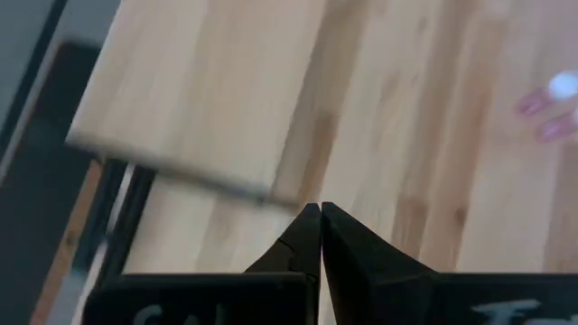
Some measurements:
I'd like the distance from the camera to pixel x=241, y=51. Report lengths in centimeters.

25.3 cm

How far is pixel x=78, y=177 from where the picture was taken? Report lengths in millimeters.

1339 mm

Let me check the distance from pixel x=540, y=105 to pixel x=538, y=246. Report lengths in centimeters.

17.0 cm

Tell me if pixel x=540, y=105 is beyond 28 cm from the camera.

yes

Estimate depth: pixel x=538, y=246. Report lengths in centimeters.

32.7 cm

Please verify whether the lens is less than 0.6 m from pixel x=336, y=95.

yes

